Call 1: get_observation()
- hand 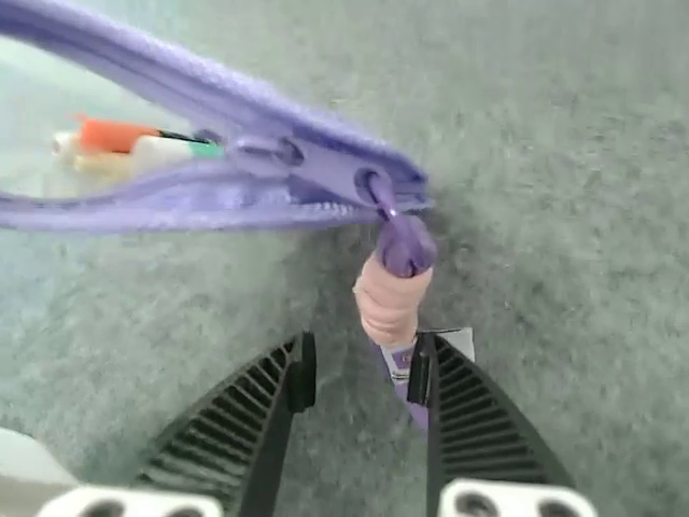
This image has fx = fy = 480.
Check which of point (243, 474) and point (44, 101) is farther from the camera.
Point (44, 101)
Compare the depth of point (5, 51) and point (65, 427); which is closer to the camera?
Point (65, 427)
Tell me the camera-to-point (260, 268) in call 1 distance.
Roughly 267 millimeters
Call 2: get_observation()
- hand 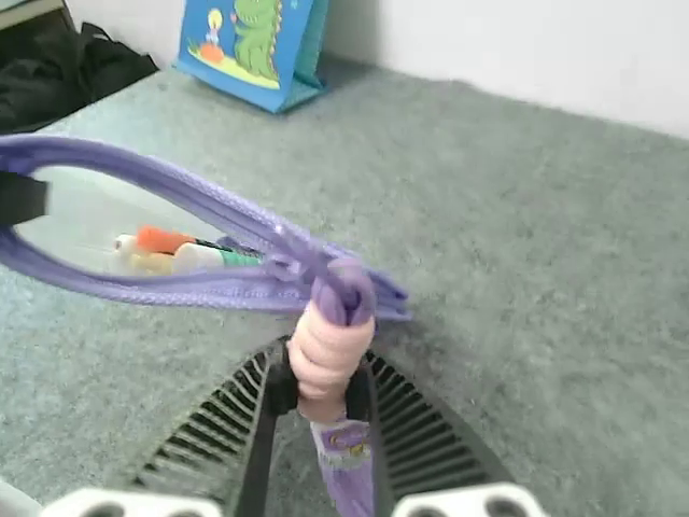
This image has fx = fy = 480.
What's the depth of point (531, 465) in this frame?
Roughly 240 millimeters
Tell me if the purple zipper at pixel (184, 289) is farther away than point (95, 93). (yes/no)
No
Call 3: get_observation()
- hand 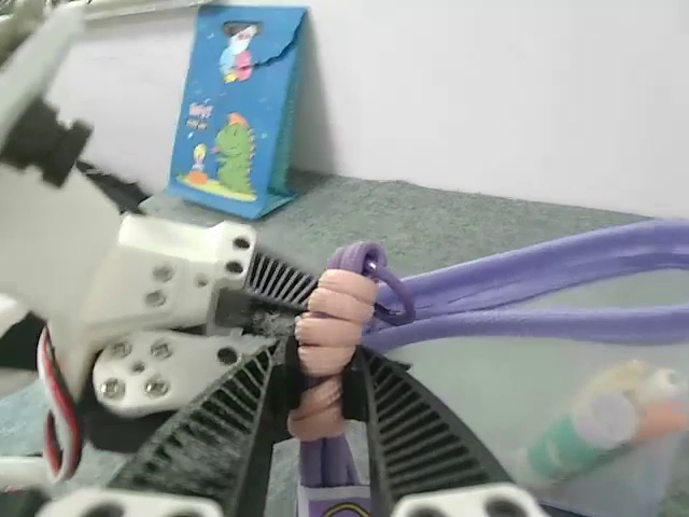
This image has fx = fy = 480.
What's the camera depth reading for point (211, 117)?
Roughly 678 millimeters
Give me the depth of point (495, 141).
Roughly 550 millimeters
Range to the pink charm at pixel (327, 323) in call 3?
Roughly 119 millimeters
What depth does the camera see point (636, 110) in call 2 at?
Roughly 426 millimeters
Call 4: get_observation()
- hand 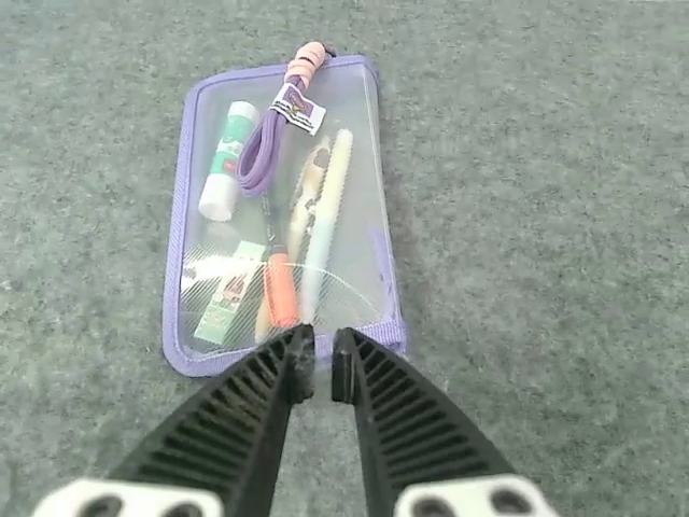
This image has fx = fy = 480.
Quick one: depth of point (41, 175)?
Roughly 321 millimeters
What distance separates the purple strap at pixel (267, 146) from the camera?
Roughly 293 millimeters
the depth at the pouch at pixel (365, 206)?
Roughly 299 millimeters
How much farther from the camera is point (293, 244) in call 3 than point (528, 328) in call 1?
359 millimeters
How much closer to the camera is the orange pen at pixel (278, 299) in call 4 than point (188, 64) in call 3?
460 millimeters
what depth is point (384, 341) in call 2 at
Roughly 301 millimeters
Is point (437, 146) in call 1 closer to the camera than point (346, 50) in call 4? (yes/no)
Yes
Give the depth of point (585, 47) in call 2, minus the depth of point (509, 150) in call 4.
104 millimeters
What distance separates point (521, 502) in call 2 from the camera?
Roughly 74 millimeters
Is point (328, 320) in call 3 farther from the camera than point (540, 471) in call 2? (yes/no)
No
